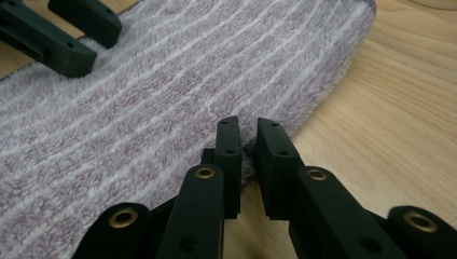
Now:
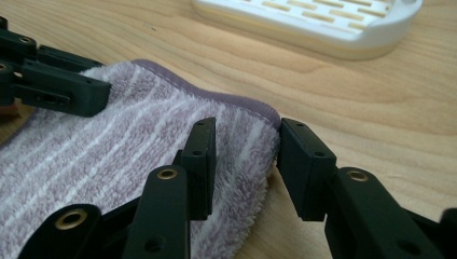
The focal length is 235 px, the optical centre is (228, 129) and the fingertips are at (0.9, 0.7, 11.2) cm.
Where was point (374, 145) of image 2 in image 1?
[445, 72]
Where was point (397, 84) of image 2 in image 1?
out of view
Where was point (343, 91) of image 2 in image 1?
[422, 29]
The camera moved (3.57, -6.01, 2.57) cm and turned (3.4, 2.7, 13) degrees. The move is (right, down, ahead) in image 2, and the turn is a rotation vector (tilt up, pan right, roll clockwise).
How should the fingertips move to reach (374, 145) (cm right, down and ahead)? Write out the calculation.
Match in image 1: (445, 72)
Lens distortion: small
Without the rotation = (445, 72) rotated by (-3.4, -2.7, -13) degrees = (406, 45)
Parallax in y = 45 - 145 = -100 px
Pixels from centre = 45 - 129 = -84 px
Depth = (focal length × move down - pixels from centre × move ahead) / parallax = (235 × (-6.01) - (-84) × 2.57) / (-100) = (-1412.35 - (-215.88)) / (-100) = -1196.47 / (-100) = 12.0 cm
Right of the camera = (x - centre x) × depth / focal length = (374 - 228) × 12.0 / 235 = 7.5 cm
Down from the camera = (y - centre y) × depth / focal length = (145 - 129) × 12.0 / 235 = 0.8 cm
From the fingertips = (right, down, depth) - fingertips = (7.5, 0.8, 12.0) - (0.9, 0.7, 11.2) = (6.6, 0.1, 0.8) cm
Is that point where the fingertips would close? no
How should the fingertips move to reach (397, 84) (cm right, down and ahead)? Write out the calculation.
Match in image 1: out of view, so can't triangulate
Estimated depth ≈ 13.7 cm
Right of the camera = (x - centre x) × depth / focal length = (397 - 228) × 13.7 / 235 = 9.9 cm
Down from the camera = (y - centre y) × depth / focal length = (84 - 129) × 13.7 / 235 = -2.6 cm
From the fingertips = (right, down, depth) - fingertips = (9.9, -2.6, 13.7) - (0.9, 0.7, 11.2) = (9.0, -3.3, 2.5) cm
Is that point where the fingertips would close? no
